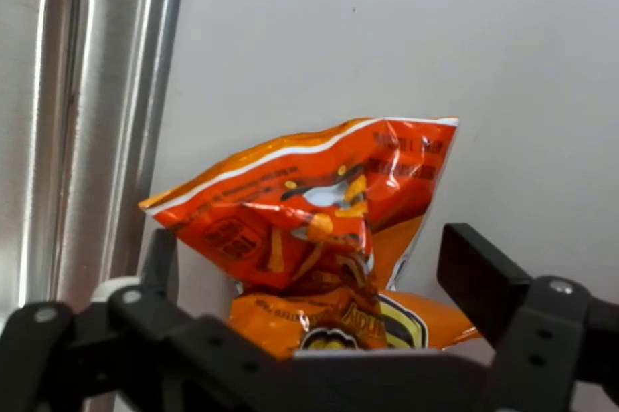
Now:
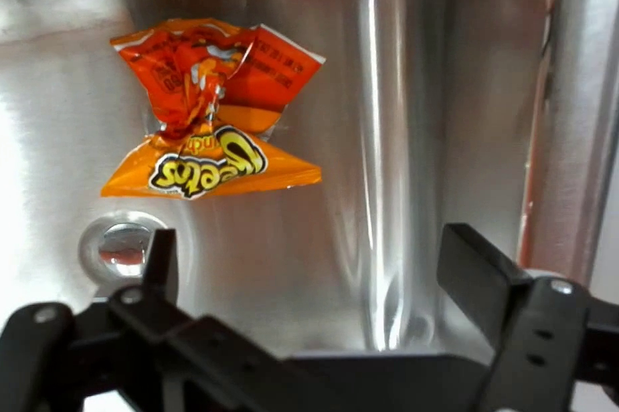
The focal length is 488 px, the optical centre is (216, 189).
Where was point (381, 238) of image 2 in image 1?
[30, 237]
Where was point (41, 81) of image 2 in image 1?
out of view
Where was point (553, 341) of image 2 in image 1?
on the gripper
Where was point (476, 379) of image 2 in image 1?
on the gripper
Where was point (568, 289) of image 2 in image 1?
on the gripper
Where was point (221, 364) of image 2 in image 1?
on the gripper
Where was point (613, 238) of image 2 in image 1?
hidden
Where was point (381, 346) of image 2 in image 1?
hidden
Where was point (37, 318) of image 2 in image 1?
on the gripper
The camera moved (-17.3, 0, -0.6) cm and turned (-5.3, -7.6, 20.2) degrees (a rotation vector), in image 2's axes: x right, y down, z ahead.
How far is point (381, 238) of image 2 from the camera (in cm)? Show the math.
Same point in image 1: (30, 237)
Lens distortion: small
Corrected for the turn = (30, 237) rotated by (5.3, 7.6, -20.2) degrees = (120, 239)
Parallax in x = 120 - 381 = -261 px
Pixels from centre = 120 - 216 = -96 px
Depth = (focal length * move right - pixels from centre * move ahead) / parallax = (488 * (-17.3) - (-96) * (-0.6)) / (-261) = (-8442.4 - 57.6) / (-261) = -8500 / (-261) = 32.6 cm
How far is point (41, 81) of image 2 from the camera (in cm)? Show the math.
Same point in image 1: out of view, so can't triangulate
Depth: about 28.5 cm
